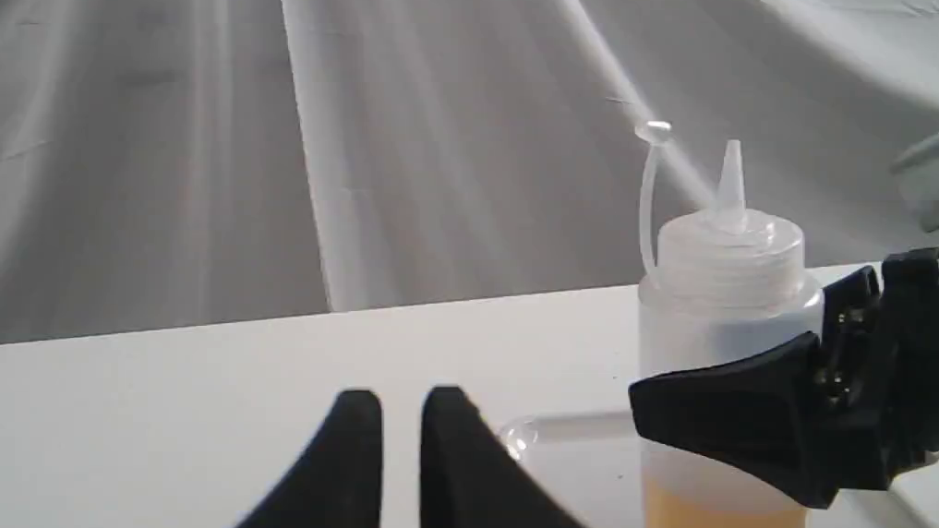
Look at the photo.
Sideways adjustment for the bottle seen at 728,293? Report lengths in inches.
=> That's 5 inches right.
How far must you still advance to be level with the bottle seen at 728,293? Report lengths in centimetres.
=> Around 18 centimetres to go.
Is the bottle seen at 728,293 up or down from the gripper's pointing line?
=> Move down.
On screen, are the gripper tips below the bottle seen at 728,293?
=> Yes.
